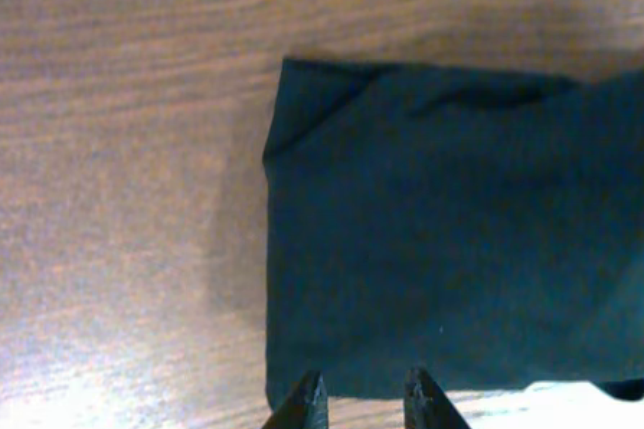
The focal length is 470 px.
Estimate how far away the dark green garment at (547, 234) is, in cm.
18.8
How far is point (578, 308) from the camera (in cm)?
17.6
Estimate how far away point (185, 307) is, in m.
0.204
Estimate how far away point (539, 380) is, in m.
0.180
